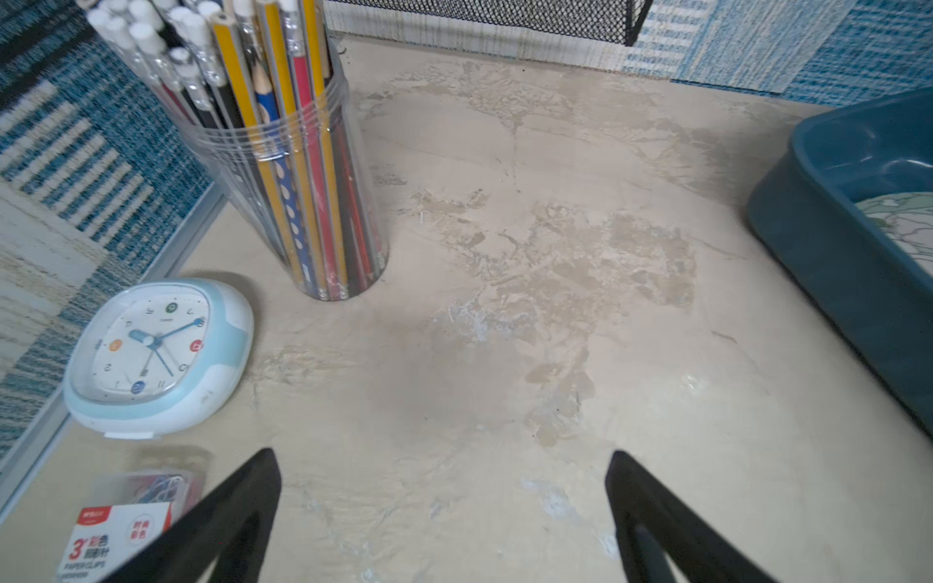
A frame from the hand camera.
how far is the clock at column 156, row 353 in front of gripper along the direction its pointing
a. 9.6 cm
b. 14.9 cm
a.
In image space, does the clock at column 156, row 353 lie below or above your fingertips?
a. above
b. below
a.
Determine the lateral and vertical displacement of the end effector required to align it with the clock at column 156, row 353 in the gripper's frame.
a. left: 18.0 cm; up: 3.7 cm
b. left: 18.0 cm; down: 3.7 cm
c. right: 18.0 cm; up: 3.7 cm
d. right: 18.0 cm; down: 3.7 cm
b.
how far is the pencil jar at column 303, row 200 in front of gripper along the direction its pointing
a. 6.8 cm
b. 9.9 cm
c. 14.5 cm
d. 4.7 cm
b.
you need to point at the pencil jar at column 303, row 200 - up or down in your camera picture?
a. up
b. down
a.
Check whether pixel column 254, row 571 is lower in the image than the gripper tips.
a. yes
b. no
a.
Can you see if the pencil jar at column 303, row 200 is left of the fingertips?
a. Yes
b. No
a.
